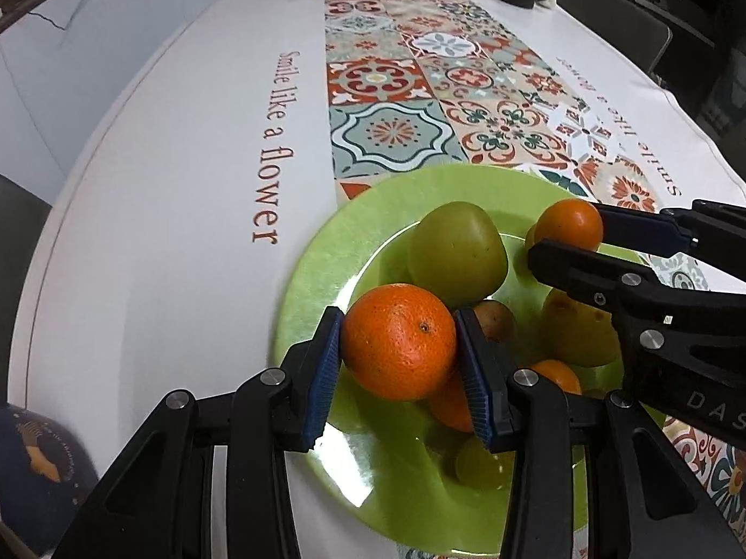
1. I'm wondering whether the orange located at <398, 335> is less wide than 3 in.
Yes.
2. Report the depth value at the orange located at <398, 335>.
3.7 in.
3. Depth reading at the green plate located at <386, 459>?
4.6 in.
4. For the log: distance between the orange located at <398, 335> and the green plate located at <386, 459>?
2.7 in.
